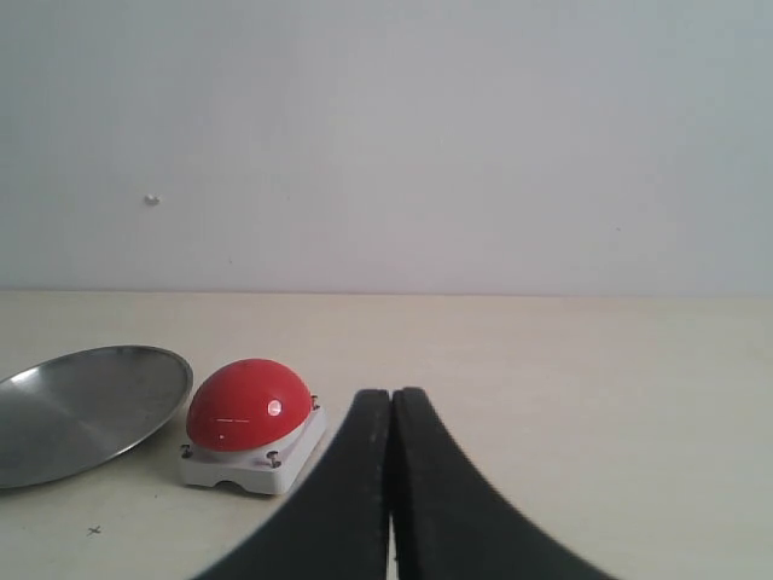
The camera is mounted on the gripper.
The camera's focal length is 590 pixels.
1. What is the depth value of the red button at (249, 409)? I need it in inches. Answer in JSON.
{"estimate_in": 16.5}
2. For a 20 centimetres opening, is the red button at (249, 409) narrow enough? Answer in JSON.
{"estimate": true}
